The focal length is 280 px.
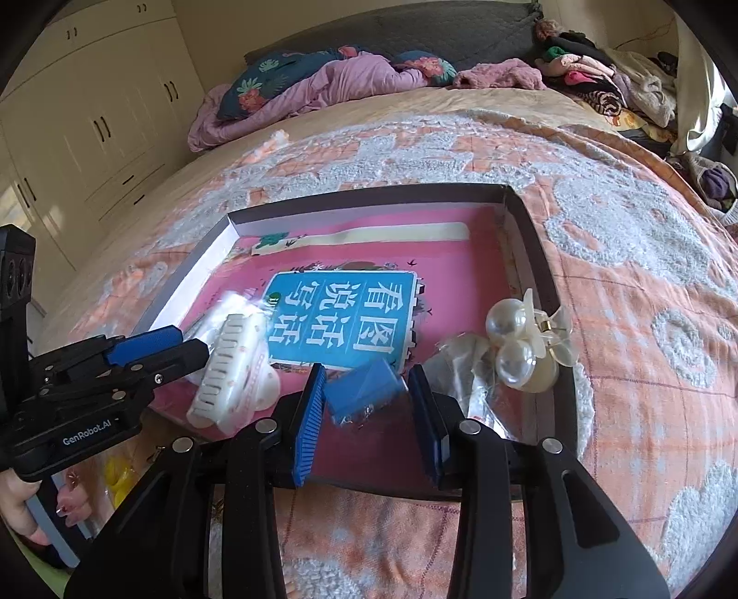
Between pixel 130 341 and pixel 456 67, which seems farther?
pixel 456 67

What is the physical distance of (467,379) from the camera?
0.361 ft

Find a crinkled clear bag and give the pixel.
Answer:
[466, 368]

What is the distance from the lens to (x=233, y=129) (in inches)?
46.32

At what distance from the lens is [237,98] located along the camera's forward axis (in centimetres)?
103.5

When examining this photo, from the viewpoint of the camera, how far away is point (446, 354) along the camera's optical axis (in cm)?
12.6

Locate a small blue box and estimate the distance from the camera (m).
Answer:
[365,391], 0.110 m

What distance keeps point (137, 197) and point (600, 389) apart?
2.62m

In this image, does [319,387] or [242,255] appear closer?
[319,387]

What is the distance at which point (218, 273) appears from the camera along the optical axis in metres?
0.27

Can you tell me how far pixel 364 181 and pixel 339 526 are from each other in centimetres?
35.7

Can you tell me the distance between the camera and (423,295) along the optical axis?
0.19 metres

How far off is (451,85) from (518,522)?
4.888ft

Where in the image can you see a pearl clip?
(520, 345)

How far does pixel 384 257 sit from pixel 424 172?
0.18 meters

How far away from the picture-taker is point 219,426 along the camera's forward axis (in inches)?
4.60

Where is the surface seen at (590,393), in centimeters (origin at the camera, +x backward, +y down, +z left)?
(-11.1, 4.9, -12.0)

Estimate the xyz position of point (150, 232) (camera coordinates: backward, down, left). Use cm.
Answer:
(-50.4, -16.3, 50.2)

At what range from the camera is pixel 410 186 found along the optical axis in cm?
23.4

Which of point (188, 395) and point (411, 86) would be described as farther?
point (411, 86)
